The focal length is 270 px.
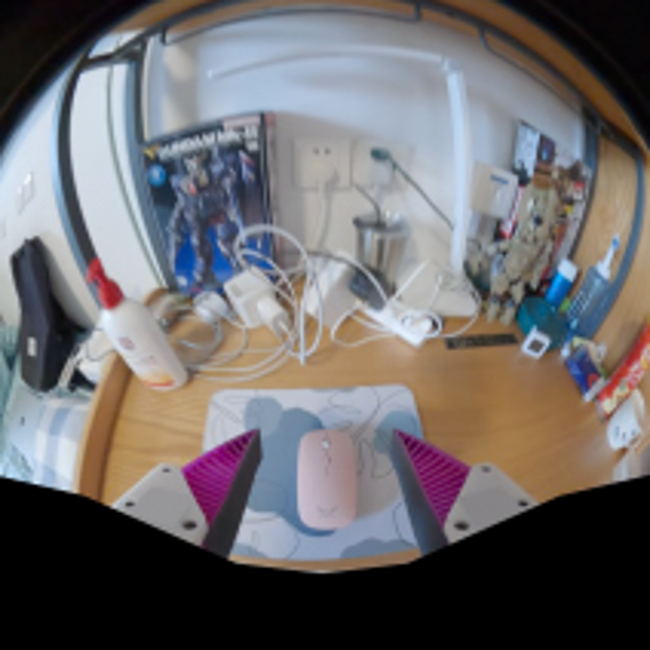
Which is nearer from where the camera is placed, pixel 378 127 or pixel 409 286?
pixel 378 127

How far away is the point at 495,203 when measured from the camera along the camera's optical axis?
0.399 metres

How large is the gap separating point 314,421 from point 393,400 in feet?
0.384

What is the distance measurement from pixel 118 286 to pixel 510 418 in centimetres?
58.5

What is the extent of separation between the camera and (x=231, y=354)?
1.387 feet

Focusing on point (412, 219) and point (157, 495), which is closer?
point (157, 495)

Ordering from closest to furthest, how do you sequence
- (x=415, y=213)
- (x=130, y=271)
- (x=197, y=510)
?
(x=197, y=510), (x=415, y=213), (x=130, y=271)

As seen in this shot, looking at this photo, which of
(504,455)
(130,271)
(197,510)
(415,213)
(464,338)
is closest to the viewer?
(197,510)

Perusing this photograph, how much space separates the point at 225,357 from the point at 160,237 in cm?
25.8

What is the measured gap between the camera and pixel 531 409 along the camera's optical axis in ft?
1.097

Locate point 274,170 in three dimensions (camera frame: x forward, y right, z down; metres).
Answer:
(0.398, -0.085, -0.265)

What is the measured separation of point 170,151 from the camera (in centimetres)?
29.5

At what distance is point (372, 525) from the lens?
243mm

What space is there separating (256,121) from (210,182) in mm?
121

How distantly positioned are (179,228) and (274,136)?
23.1 cm

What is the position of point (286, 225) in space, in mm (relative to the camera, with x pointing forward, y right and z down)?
(504, -75, -198)

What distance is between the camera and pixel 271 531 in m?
0.237

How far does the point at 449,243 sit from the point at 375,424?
16.67 inches

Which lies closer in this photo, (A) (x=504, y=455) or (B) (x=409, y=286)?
(A) (x=504, y=455)

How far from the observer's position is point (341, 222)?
1.641 feet

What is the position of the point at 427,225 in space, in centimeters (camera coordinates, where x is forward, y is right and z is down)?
(50.4, 21.4, -20.8)

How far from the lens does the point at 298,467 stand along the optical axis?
26.5cm

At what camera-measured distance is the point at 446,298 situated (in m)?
0.484
